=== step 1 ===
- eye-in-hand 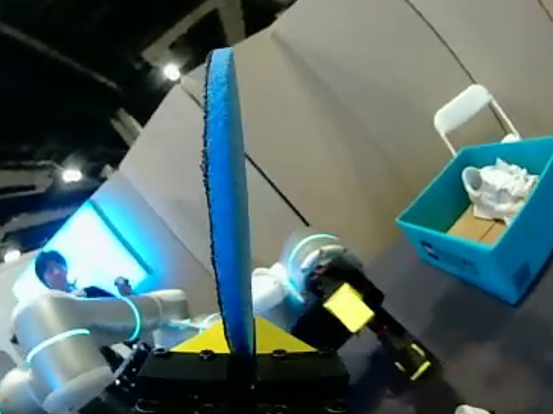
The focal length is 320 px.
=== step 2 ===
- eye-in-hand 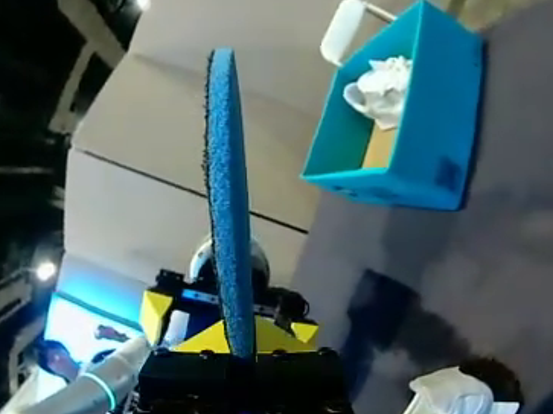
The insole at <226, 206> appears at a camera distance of 0.08 metres.
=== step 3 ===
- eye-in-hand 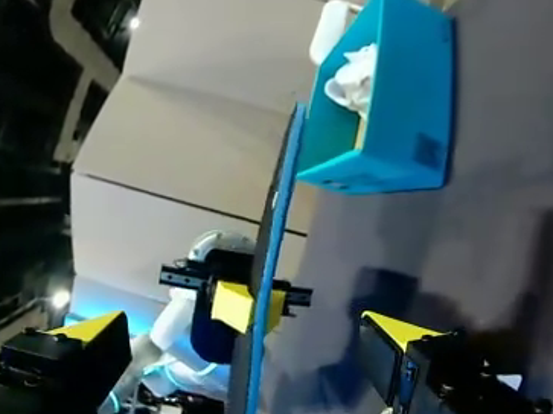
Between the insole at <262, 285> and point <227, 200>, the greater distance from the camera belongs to point <227, 200>.
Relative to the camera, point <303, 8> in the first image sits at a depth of 1.75 metres.
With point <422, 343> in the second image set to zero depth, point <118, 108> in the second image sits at 1.20 metres.
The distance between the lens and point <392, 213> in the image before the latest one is 0.58 metres.
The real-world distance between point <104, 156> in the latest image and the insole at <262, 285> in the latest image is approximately 1.73 metres.
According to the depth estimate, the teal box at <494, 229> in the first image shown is 0.63 metres from the camera.
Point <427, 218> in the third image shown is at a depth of 0.43 metres.
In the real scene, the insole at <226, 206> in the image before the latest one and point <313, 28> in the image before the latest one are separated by 1.99 metres, point to point.
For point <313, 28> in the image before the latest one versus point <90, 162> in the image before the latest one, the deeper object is point <313, 28> in the image before the latest one.
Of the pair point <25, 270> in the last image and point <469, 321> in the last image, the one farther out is point <25, 270> in the last image.
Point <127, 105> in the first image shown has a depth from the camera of 4.93 metres.
